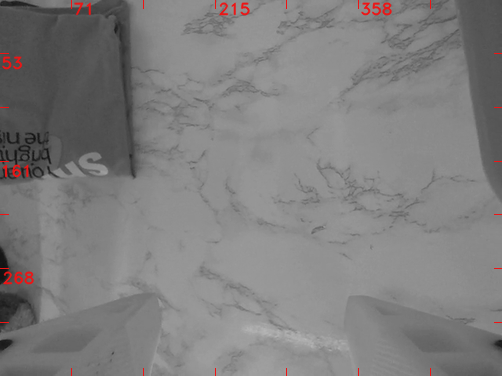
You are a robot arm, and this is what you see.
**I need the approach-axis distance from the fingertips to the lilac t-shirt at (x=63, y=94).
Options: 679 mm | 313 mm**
313 mm

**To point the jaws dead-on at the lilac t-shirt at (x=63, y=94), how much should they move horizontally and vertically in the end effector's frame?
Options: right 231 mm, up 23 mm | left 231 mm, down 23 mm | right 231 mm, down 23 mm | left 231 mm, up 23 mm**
left 231 mm, up 23 mm

